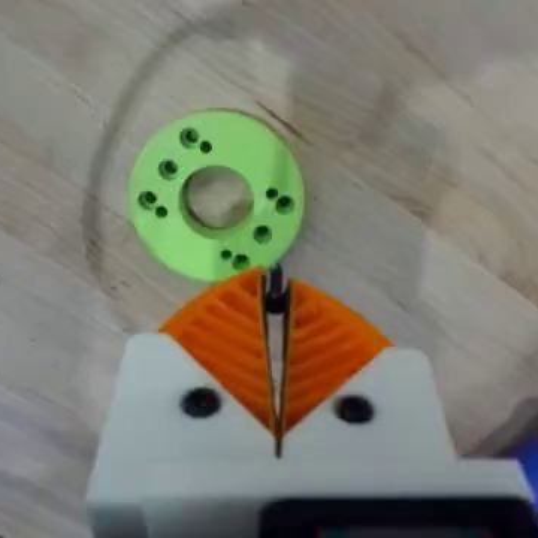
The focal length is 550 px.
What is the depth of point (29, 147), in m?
0.284
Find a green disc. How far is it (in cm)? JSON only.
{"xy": [215, 139], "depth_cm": 26.4}
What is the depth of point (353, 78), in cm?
27.3
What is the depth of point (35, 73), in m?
0.271
